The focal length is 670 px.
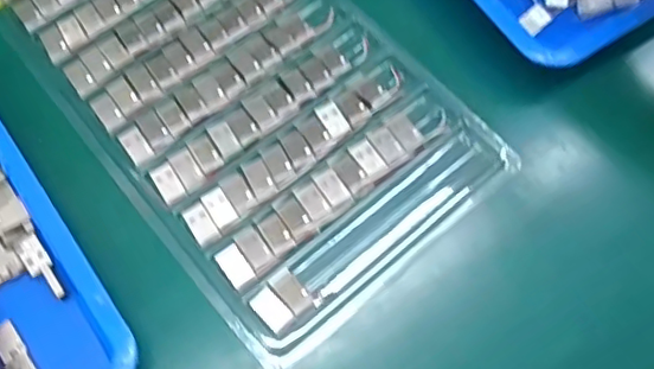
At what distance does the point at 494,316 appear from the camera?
328mm

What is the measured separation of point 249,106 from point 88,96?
0.292 feet

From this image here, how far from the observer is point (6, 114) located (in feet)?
1.20

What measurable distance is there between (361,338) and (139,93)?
0.17 m

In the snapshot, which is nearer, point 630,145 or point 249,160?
point 249,160

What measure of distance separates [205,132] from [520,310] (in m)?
0.18

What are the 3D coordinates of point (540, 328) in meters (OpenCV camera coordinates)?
(0.098, 0.066, 0.328)

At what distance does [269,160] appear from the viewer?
1.125ft

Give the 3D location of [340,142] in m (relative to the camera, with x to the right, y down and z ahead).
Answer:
(0.007, -0.022, 0.348)

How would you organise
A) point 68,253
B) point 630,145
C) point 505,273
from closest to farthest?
point 68,253, point 505,273, point 630,145

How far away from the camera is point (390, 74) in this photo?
1.199 ft

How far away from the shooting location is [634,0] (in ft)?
1.27

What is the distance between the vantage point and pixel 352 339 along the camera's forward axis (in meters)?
0.32

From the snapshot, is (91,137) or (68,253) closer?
(68,253)

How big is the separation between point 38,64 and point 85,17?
0.04 m

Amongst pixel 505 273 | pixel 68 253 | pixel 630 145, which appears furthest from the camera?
pixel 630 145

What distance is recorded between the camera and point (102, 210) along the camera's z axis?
34.3cm

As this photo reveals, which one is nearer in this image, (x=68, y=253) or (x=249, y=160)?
(x=68, y=253)

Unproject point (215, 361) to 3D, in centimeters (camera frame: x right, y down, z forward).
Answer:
(-5.3, 8.3, 31.5)

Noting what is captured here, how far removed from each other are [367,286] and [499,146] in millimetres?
99

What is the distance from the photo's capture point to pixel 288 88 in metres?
0.36

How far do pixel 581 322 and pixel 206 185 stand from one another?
19.0 centimetres

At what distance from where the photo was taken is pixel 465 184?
1.140ft
